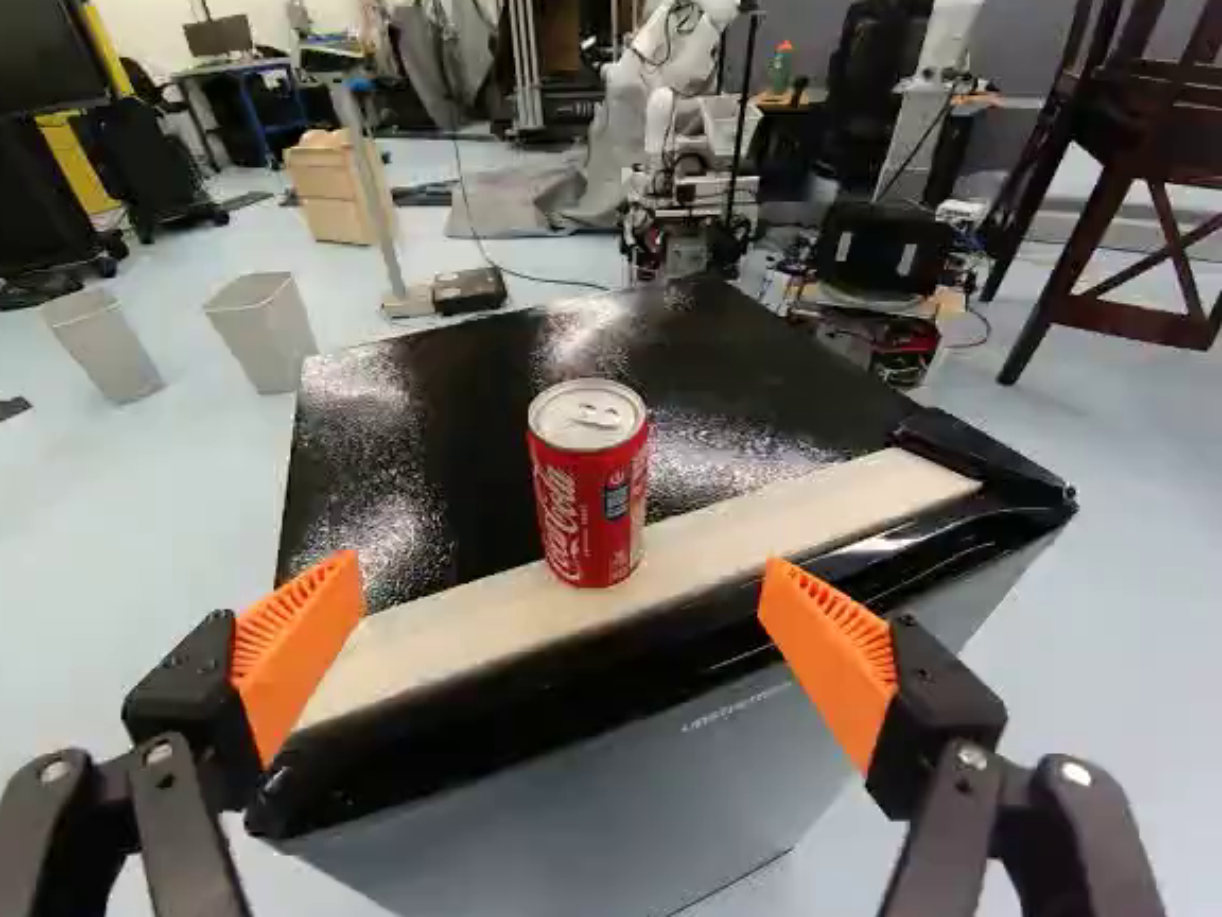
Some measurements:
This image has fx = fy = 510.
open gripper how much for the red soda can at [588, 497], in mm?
54
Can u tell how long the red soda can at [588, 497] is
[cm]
11.2
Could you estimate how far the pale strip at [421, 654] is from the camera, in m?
0.266
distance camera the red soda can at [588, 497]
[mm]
236
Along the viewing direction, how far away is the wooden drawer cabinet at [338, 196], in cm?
316.7
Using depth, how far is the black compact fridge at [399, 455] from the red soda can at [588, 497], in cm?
20.7
